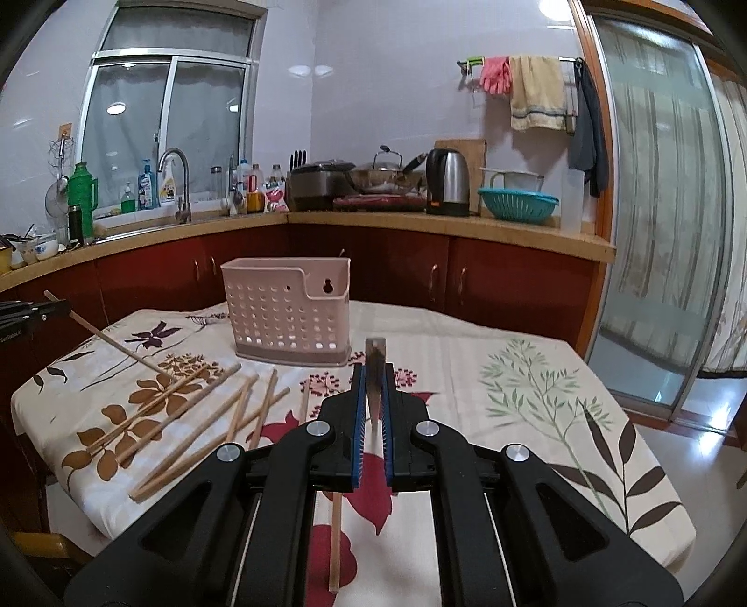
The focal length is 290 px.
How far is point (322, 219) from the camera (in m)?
1.009
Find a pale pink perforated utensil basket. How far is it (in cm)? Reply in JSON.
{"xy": [289, 306], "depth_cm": 38.5}
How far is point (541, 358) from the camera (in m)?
0.425
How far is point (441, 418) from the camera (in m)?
0.308
